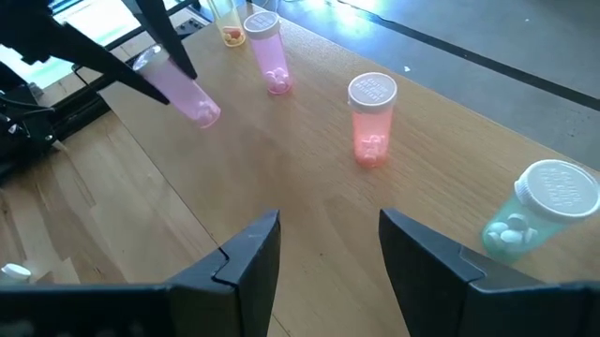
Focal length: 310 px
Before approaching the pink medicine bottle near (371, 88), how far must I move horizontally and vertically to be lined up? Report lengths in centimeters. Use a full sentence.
The lateral and vertical move bringing the gripper in line with the pink medicine bottle near (371, 88) is 2 cm right and 4 cm up.

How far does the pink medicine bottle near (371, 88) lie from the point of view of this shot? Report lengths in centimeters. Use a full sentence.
The depth of the pink medicine bottle near (371, 88) is 17 cm.

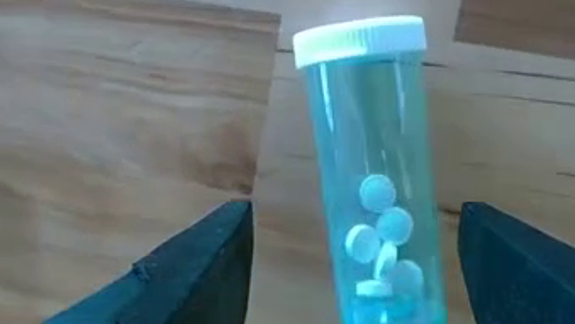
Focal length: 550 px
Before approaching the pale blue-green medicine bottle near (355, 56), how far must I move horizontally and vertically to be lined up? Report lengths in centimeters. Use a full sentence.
The lateral and vertical move bringing the gripper in line with the pale blue-green medicine bottle near (355, 56) is 0 cm left and 3 cm up.

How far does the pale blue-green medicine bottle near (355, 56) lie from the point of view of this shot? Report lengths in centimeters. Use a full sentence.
The depth of the pale blue-green medicine bottle near (355, 56) is 11 cm.

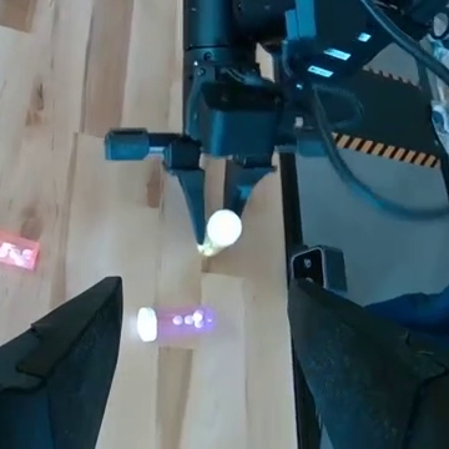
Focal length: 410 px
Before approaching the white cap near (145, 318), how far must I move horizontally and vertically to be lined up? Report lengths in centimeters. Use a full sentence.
The lateral and vertical move bringing the gripper in line with the white cap near (145, 318) is 4 cm left and 13 cm down.

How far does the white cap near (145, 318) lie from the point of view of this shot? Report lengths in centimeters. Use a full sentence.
The depth of the white cap near (145, 318) is 34 cm.

